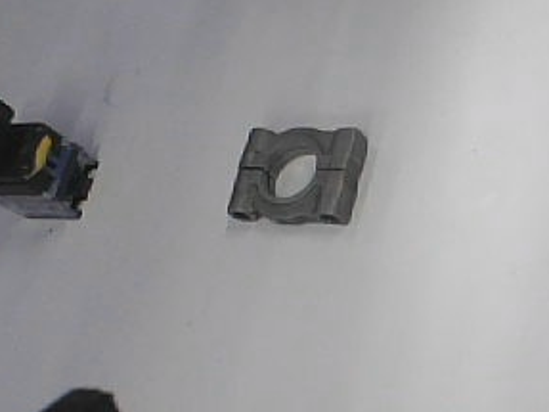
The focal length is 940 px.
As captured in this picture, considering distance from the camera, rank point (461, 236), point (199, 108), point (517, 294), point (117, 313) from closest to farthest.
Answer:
point (517, 294) → point (461, 236) → point (117, 313) → point (199, 108)

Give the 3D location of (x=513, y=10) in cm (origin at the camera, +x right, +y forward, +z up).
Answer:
(9.5, 36.9, 7.7)

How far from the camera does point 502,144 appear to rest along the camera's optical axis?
0.34 m

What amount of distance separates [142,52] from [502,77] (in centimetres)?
18.4

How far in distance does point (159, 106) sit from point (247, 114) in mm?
49

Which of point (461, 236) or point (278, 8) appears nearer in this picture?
point (461, 236)

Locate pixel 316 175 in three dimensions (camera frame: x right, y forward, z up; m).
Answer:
(0.016, 0.365, 0.012)

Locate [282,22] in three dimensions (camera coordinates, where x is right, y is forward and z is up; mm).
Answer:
(4, 428, 82)

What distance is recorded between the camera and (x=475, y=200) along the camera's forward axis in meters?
0.34

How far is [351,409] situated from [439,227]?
2.88 inches

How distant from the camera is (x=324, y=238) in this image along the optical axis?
365mm

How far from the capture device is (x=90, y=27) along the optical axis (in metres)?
0.49

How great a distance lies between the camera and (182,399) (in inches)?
14.36

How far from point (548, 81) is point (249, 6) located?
155 millimetres

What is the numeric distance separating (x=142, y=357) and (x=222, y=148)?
3.72 inches

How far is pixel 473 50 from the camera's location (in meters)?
0.37

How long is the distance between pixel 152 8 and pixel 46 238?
124 millimetres

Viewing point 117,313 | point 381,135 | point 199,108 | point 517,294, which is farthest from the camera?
point 199,108

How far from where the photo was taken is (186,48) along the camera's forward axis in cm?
44.9

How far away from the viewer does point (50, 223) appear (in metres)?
0.44

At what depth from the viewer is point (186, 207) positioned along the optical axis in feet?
1.33

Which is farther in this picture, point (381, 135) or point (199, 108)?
point (199, 108)

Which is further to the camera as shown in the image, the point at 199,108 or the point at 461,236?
the point at 199,108
